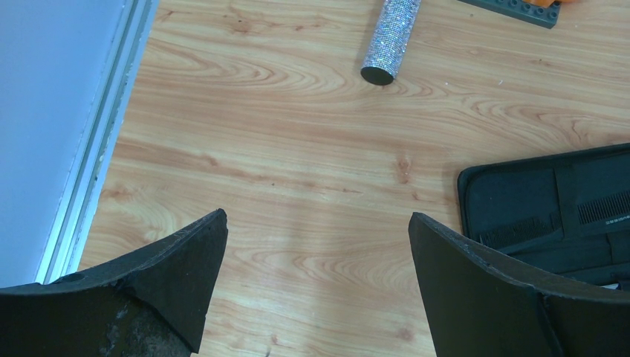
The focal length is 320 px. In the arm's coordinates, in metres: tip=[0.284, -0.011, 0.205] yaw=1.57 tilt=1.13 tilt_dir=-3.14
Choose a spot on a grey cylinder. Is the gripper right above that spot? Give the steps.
Grey cylinder: pixel (397, 18)
Spot straight below the gripper: (319, 241)
Error right in the picture ~ 0.083 m
Error up in the picture ~ 0.236 m
Picture right, in the arm's axes = (cos(yaw), sin(yaw)) = (cos(1.57), sin(1.57)) = (0.001, 1.000)
Picture up, in the arm's axes = (-sin(yaw), cos(yaw)) = (-1.000, 0.001)
Move = error right * picture right + error up * picture up = 0.083 * (0.001, 1.000) + 0.236 * (-1.000, 0.001) = (-0.236, 0.083) m
Target = tip + move = (0.284, -0.011) + (-0.236, 0.083) = (0.048, 0.072) m
Distance to move = sqrt((-0.236)**2 + 0.083**2) = 0.250 m
Lined up (within 0.02 m)? 0.250 >= 0.02, so no
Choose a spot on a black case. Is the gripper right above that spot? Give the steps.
Black case: pixel (545, 204)
Spot straight below the gripper: (319, 241)
Error right in the picture ~ 0.232 m
Error up in the picture ~ 0.037 m
Picture right, in the arm's axes = (cos(yaw), sin(yaw)) = (cos(1.57), sin(1.57)) = (0.001, 1.000)
Picture up, in the arm's axes = (-sin(yaw), cos(yaw)) = (-1.000, 0.001)
Move = error right * picture right + error up * picture up = 0.232 * (0.001, 1.000) + 0.037 * (-1.000, 0.001) = (-0.037, 0.232) m
Target = tip + move = (0.284, -0.011) + (-0.037, 0.232) = (0.247, 0.221) m
Distance to move = sqrt((-0.037)**2 + 0.232**2) = 0.235 m
Lined up (within 0.02 m)? 0.235 >= 0.02, so no
